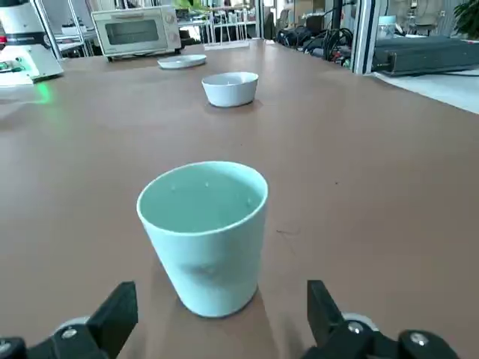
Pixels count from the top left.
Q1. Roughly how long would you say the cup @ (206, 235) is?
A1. About 0.101 m.

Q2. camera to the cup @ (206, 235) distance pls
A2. About 0.140 m.

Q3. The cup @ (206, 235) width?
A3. About 0.066 m.

